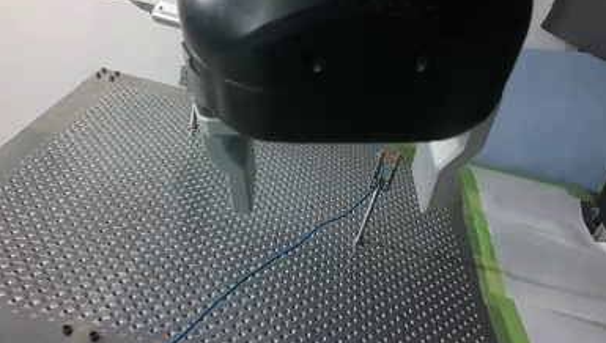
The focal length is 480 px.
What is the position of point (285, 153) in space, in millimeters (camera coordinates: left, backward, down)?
(34, -951, -36)

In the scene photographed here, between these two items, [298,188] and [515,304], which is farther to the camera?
[298,188]

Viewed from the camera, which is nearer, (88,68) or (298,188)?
(298,188)

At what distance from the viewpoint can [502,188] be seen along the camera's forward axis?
1039mm

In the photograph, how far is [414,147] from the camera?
1104mm

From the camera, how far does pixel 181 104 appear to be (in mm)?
1022

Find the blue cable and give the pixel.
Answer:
(276,257)

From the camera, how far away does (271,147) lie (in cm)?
95.7

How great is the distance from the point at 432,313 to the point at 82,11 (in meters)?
1.37

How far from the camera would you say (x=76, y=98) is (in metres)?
0.94

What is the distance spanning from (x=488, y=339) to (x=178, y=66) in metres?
1.24

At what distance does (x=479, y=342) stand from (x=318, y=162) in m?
0.44

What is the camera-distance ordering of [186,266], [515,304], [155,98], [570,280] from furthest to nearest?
1. [155,98]
2. [570,280]
3. [515,304]
4. [186,266]

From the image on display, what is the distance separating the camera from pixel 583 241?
956 millimetres

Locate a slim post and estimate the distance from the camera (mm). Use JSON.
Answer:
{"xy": [365, 217], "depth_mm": 745}

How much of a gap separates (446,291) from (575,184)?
26.46 inches

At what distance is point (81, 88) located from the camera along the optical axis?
38.59 inches

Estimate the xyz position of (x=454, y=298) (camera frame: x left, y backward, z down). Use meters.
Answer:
(-0.224, -0.707, 0.188)

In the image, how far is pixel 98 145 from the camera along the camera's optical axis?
2.715 ft
